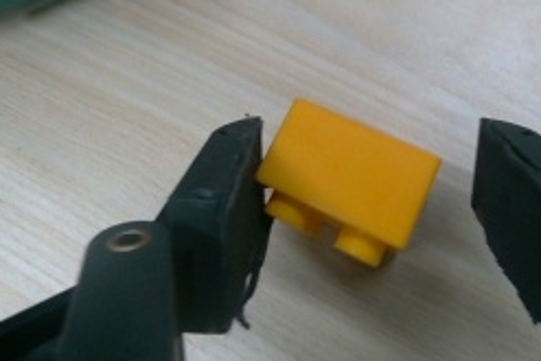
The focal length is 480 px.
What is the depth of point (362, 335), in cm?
11.2
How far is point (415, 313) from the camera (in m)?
0.112
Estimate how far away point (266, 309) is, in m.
0.115
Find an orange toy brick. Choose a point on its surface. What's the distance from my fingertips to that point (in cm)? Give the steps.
Where the fingertips would meet: at (365, 149), depth ≈ 11.2 cm
Orange toy brick: at (349, 178), depth ≈ 8.3 cm
Forward = object depth - fingertip depth = 8.3 - 11.2 = -2.9 cm
Right of the fingertips ≈ -0.5 cm
Down from the fingertips ≈ 0.3 cm
Straight-line distance = sqrt(forward^2 + right^2 + down^2) = sqrt((-2.9)^2 + (-0.5)^2 + 0.3^2) = 3.0 cm
